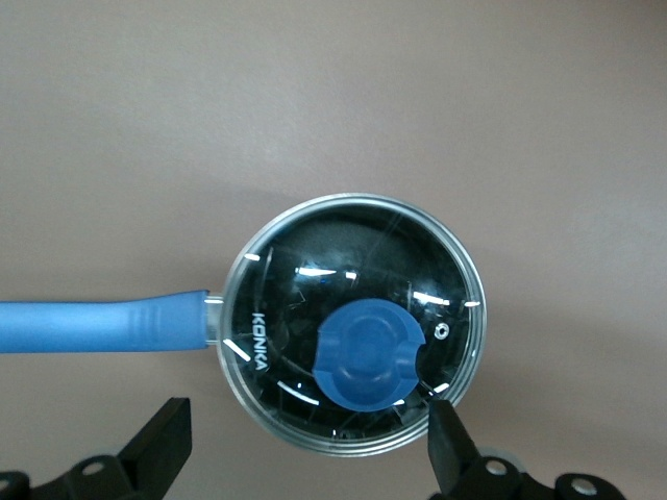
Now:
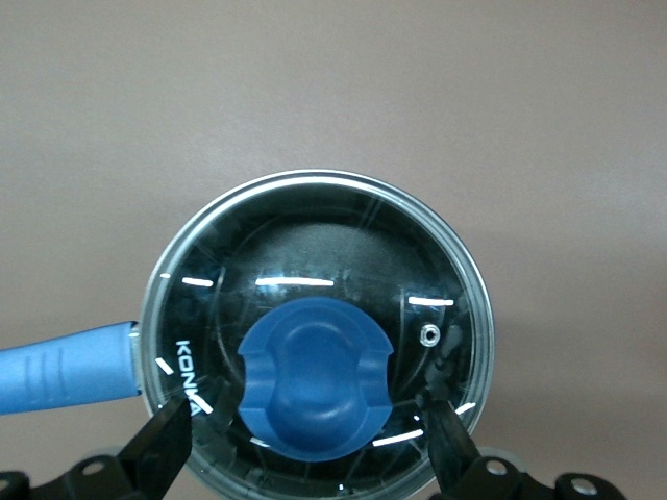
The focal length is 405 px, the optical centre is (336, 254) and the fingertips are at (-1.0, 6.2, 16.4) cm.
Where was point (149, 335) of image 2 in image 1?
[228, 305]
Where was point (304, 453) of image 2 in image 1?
[355, 405]
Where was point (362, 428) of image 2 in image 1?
[395, 392]
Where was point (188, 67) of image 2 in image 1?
[259, 71]
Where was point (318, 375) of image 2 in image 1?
[368, 353]
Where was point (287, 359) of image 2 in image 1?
[348, 339]
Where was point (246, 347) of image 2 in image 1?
[325, 328]
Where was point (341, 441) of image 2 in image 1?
[380, 399]
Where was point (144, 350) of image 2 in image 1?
[223, 316]
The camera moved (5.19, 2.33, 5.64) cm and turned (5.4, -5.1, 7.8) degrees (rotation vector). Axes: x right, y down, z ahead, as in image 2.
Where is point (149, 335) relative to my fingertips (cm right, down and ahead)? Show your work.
In image 1: (228, 305)
Lens distortion: small
Corrected for the turn = (228, 305) rotated by (-5.4, 5.1, -7.8) degrees = (275, 355)
Disparity in x = 275 - 149 = 126 px
Pixels from centre = 275 - 336 = -61 px
Depth = (focal length * move right - pixels from centre * move ahead) / disparity = (405 * 5.19 - (-61) * 5.64) / 126 = (2101.95 - (-344.04)) / 126 = 2445.99 / 126 = 19.4 cm
Right of the camera = (x - centre x) * depth / focal length = (149 - 336) * 19.4 / 405 = -9.0 cm
Down from the camera = (y - centre y) * depth / focal length = (335 - 254) * 19.4 / 405 = 3.9 cm
Offset = (right, down, depth) - fingertips = (-9.0, 3.9, 19.4) - (-1.0, 6.2, 16.4) = (-8.0, -2.3, 3.0) cm
If I closed now, would that point be between the fingertips? no
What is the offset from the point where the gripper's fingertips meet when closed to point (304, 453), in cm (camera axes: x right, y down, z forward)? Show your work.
In image 1: (355, 405)
Lens distortion: small
Corrected for the turn = (355, 405) rotated by (-5.4, 5.1, -7.8) degrees = (417, 445)
Disparity in x = 417 - 304 = 113 px
Pixels from centre = 417 - 336 = 81 px
Depth = (focal length * move right - pixels from centre * move ahead) / disparity = (405 * 5.19 - 81 * 5.64) / 113 = (2101.95 - 456.84) / 113 = 1645.11 / 113 = 14.6 cm
Right of the camera = (x - centre x) * depth / focal length = (304 - 336) * 14.6 / 405 = -1.2 cm
Down from the camera = (y - centre y) * depth / focal length = (453 - 254) * 14.6 / 405 = 7.2 cm
Offset = (right, down, depth) - fingertips = (-1.2, 7.2, 14.6) - (-1.0, 6.2, 16.4) = (-0.2, 1.0, -1.8) cm
If I closed now, would that point be between the fingertips? yes
